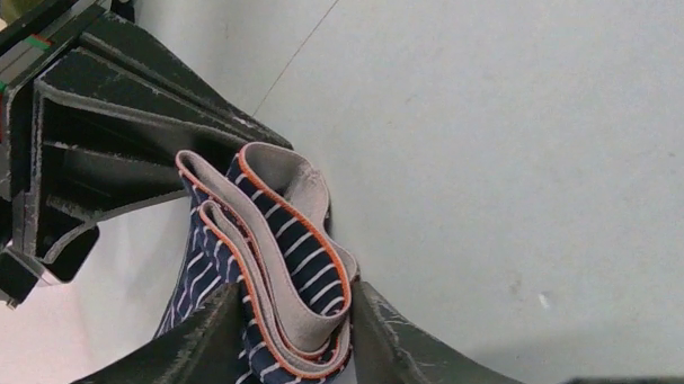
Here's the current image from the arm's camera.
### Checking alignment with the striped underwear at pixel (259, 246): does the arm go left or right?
left

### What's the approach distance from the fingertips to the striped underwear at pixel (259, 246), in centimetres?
About 0.7 centimetres.

